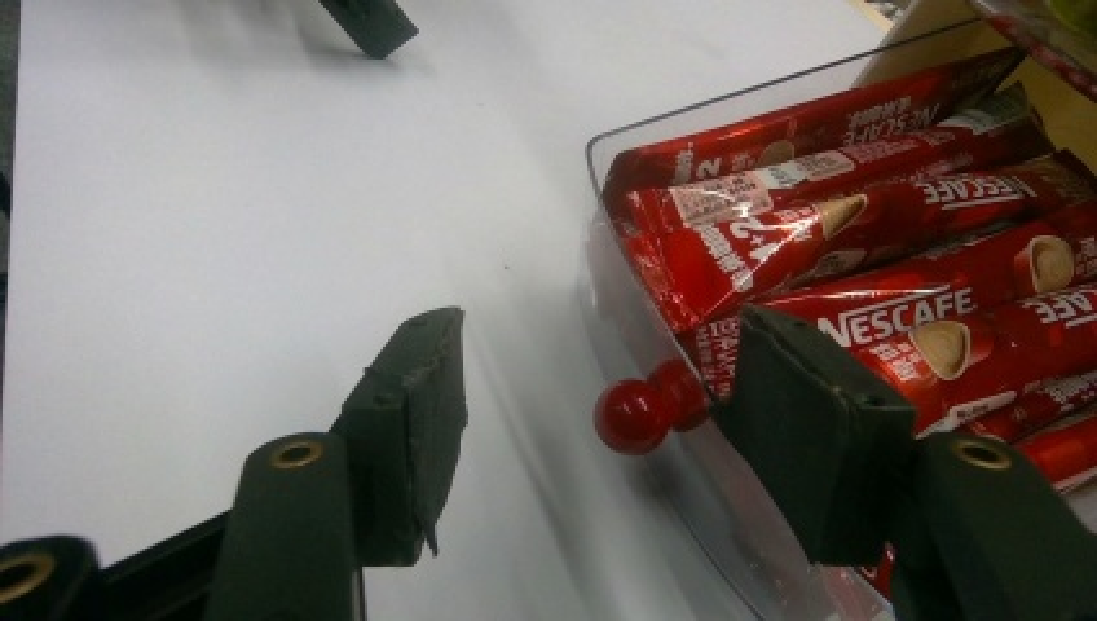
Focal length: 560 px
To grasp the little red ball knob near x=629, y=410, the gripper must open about 1.4 cm.
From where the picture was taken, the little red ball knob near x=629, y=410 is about 10.7 cm away.
